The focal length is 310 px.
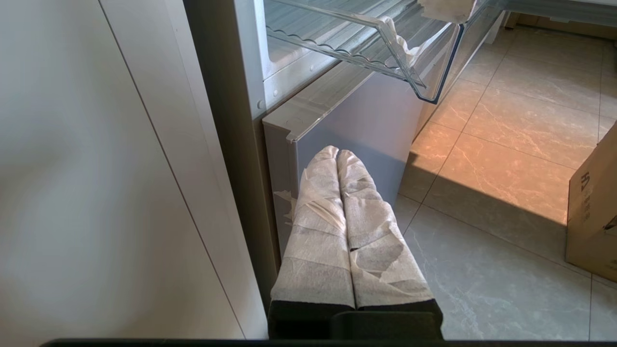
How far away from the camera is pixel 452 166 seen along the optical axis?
1.435 meters

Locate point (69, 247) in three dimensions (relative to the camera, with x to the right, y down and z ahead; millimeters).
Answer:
(-187, 54, 246)

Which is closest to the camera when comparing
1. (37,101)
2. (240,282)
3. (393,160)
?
(37,101)

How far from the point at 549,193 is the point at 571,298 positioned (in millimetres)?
472

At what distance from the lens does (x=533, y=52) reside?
2.208 metres

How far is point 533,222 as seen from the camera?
1.218 meters

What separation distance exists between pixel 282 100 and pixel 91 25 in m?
0.219

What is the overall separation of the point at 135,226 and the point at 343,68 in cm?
32.6

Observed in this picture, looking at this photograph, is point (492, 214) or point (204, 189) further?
point (492, 214)

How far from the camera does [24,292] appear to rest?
9.05 inches

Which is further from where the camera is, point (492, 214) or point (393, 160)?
point (492, 214)

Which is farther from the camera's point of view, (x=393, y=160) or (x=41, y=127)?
(x=393, y=160)

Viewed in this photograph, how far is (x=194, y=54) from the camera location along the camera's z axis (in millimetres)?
277

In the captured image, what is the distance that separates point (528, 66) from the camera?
2.072 metres

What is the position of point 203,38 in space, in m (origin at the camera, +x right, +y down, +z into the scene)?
(-0.098, -0.132, 0.295)

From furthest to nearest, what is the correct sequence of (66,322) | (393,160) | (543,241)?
(543,241) > (393,160) > (66,322)

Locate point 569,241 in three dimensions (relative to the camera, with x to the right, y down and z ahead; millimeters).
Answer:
(937, 226, 1122)

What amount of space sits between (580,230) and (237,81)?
1.295 meters

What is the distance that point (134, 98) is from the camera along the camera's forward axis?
24.2 cm

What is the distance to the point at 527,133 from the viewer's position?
1.592 meters

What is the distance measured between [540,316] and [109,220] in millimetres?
1211

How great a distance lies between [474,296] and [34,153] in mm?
1168

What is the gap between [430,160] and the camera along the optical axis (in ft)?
4.814
